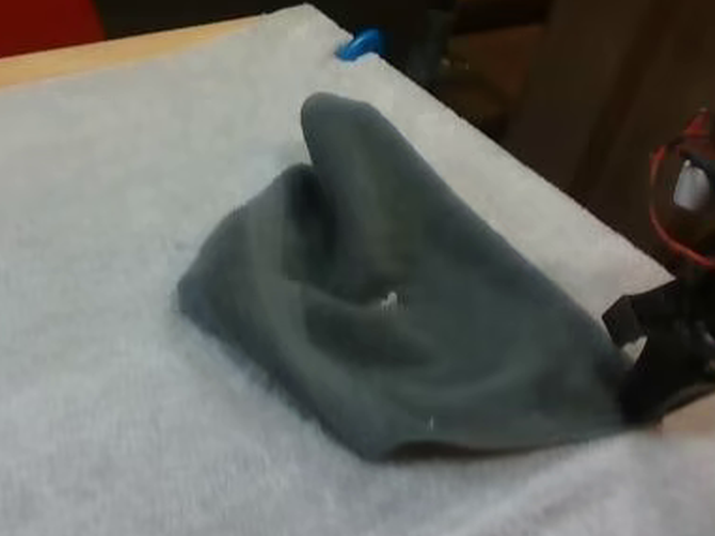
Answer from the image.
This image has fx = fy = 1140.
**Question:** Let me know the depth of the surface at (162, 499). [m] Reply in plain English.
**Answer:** About 0.465 m.

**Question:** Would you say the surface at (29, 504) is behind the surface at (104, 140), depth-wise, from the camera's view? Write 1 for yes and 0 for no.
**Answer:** 0

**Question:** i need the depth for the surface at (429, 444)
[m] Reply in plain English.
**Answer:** 0.519 m or so.

